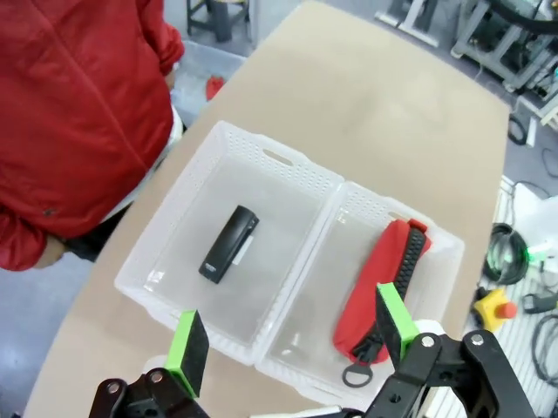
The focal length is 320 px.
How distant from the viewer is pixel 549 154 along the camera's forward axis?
172.5 centimetres

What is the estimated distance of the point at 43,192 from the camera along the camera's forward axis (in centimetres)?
37.9

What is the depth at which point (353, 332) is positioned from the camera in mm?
388

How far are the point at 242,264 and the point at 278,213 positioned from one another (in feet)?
0.322

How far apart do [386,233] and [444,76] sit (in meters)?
0.471

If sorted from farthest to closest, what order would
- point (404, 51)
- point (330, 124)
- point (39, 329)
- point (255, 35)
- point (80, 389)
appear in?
1. point (255, 35)
2. point (39, 329)
3. point (404, 51)
4. point (330, 124)
5. point (80, 389)

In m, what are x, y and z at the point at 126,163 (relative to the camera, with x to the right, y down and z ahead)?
(-0.253, -0.083, 0.479)

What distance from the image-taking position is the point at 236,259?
0.475m

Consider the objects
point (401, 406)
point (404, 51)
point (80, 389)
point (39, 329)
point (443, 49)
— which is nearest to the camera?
point (401, 406)

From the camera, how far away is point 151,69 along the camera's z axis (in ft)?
1.460

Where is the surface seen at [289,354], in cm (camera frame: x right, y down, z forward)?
(1.5, 20.8, 43.5)

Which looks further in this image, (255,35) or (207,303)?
(255,35)

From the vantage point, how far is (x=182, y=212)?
47.9 centimetres

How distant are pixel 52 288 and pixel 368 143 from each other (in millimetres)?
1493

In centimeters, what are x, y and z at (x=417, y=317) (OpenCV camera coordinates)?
(21.6, 16.4, 45.0)

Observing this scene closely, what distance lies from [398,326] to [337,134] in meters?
0.495

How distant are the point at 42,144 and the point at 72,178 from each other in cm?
8.8

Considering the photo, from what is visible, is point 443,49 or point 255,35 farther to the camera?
point 443,49

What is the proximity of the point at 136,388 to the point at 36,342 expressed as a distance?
1.630m

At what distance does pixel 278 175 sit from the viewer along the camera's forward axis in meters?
0.518

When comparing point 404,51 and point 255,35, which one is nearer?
point 404,51

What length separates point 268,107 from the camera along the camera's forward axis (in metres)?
0.569

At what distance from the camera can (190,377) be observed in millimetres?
105
